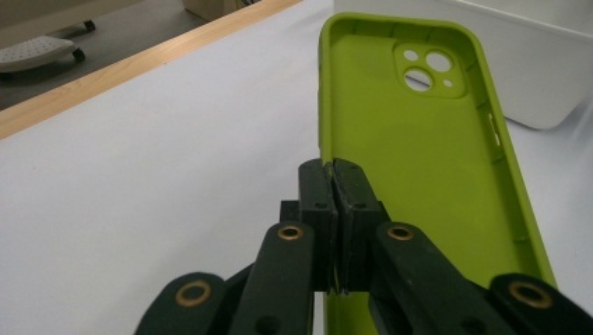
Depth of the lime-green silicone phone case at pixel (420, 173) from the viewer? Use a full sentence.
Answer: Relative to the camera, the lime-green silicone phone case at pixel (420, 173) sits at a depth of 10.6 centimetres.
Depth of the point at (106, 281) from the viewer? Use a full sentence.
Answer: Relative to the camera, the point at (106, 281) sits at a depth of 21.2 centimetres.
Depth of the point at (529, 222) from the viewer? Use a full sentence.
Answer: Relative to the camera, the point at (529, 222) sits at a depth of 9.4 centimetres.
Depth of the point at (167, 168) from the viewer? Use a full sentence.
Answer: Relative to the camera, the point at (167, 168) sits at a depth of 27.7 centimetres.
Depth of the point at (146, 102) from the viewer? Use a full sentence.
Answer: Relative to the camera, the point at (146, 102) sits at a depth of 34.1 centimetres.
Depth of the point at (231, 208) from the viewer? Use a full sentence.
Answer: Relative to the camera, the point at (231, 208) sits at a depth of 24.6 centimetres.
